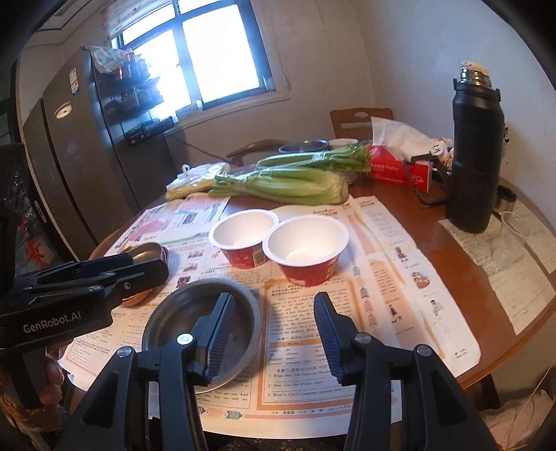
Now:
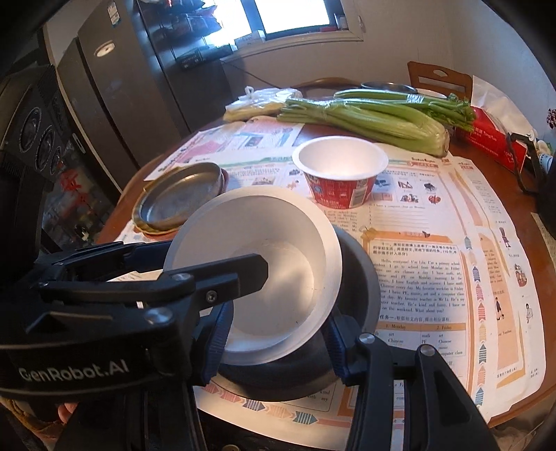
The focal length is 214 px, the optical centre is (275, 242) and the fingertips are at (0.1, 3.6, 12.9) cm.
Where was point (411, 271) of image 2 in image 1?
[301, 303]
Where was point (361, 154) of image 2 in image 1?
[262, 222]
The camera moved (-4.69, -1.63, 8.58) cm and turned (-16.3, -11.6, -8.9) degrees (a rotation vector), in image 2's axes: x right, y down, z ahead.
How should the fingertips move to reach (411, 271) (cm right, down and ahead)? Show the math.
In image 1: (301, 303)
Lens distortion: too large to triangulate
Depth ≈ 16.4 cm
Right of the camera ≈ 12.3 cm
Down from the camera ≈ 2.6 cm
From the fingertips = (right, down, depth) − fingertips = (12.3, 2.6, 16.4) − (0.1, 3.6, 12.9) = (12.2, -1.0, 3.5) cm
Would the fingertips close on that exact spot? no
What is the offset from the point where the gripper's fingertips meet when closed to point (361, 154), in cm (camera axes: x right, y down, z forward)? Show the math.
In image 1: (262, 222)
Lens distortion: too large to triangulate
Depth ≈ 23.6 cm
Right of the camera ≈ 10.7 cm
Down from the camera ≈ -11.1 cm
From the fingertips = (right, down, depth) − fingertips = (10.7, -11.1, 23.6) − (0.1, 3.6, 12.9) = (10.6, -14.7, 10.7) cm
Would the fingertips close on that exact spot? no
